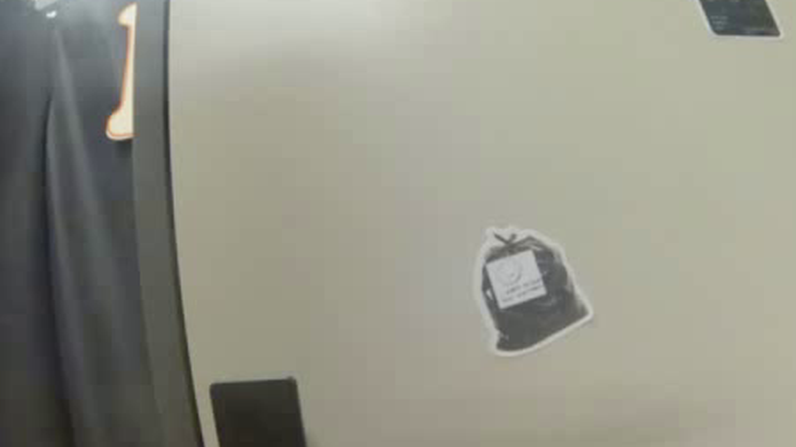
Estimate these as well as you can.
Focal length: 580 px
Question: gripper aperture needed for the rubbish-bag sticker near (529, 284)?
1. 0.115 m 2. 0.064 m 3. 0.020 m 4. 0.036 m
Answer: 4.

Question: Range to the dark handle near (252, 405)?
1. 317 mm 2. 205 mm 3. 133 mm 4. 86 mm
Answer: 2.

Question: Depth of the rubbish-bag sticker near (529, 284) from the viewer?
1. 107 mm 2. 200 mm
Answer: 2.

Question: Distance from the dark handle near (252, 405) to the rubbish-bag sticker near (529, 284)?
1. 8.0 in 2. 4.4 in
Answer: 2.

